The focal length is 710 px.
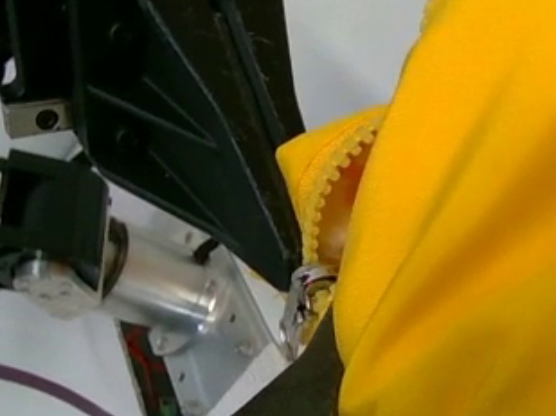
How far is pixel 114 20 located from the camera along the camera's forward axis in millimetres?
187

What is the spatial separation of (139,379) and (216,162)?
414 mm

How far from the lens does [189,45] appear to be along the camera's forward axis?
0.166m

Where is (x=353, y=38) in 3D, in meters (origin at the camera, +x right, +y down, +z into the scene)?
(0.058, -0.128, 0.535)

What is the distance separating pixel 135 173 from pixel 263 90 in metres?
0.049

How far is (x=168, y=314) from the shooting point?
20.34 inches

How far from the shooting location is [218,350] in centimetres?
49.8

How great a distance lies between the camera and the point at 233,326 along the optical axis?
497 mm

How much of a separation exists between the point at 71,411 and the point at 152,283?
0.179m

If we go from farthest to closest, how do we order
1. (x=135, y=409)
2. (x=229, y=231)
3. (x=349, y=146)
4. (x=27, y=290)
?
1. (x=135, y=409)
2. (x=27, y=290)
3. (x=229, y=231)
4. (x=349, y=146)

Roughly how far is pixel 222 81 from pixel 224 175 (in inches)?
0.88

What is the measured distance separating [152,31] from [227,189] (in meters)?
0.045

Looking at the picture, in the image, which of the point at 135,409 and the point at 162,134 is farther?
the point at 135,409

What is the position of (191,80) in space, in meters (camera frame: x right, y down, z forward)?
(-0.020, -0.030, 0.173)

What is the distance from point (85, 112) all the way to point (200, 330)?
0.338m

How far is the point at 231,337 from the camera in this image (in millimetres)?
495

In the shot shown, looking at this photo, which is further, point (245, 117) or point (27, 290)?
point (27, 290)

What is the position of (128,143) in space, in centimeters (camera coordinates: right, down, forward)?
(-4.0, -1.8, 20.1)

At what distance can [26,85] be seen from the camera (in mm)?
203

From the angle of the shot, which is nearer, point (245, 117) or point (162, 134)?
point (245, 117)

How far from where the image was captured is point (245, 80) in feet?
0.552

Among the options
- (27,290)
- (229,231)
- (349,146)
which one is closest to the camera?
(349,146)

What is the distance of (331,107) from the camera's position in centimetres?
52.2
